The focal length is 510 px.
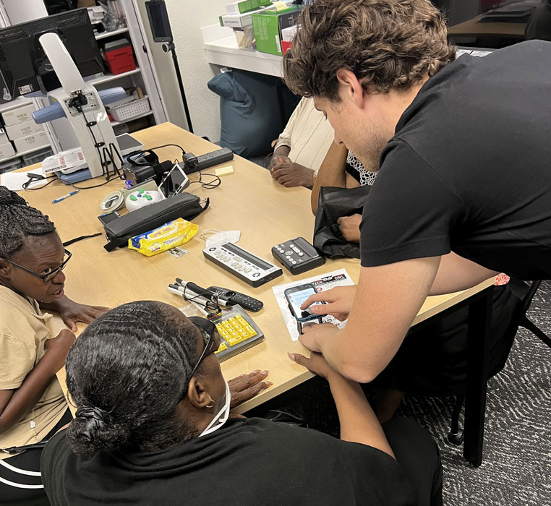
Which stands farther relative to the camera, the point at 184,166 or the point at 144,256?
the point at 184,166

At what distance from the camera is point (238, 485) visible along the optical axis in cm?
75

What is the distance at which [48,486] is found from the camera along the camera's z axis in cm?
93

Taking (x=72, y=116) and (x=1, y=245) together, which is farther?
(x=72, y=116)

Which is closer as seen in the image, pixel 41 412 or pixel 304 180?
pixel 41 412

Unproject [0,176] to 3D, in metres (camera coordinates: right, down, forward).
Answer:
(-1.43, -0.40, 2.67)

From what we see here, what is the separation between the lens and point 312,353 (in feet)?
3.89

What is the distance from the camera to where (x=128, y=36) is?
4176 millimetres

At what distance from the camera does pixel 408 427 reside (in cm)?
124

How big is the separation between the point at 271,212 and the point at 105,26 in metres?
3.12

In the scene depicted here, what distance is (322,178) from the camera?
71.5 inches

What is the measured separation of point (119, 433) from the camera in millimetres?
784

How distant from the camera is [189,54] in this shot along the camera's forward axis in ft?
13.8

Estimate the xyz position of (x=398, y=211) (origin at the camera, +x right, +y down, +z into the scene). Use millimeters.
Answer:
(182, -62, 765)

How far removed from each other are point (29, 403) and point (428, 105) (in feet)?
3.75

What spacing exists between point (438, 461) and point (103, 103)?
207 cm

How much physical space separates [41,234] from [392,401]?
120 cm

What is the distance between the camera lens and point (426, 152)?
0.75 m

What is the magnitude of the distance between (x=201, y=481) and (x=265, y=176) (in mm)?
1549

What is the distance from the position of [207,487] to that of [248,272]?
2.55 ft

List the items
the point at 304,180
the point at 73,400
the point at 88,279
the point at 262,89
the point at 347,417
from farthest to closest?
the point at 262,89
the point at 304,180
the point at 88,279
the point at 347,417
the point at 73,400

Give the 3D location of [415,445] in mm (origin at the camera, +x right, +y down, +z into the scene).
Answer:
(326, 449, 1198)

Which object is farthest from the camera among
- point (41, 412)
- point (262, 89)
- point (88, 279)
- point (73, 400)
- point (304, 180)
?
point (262, 89)
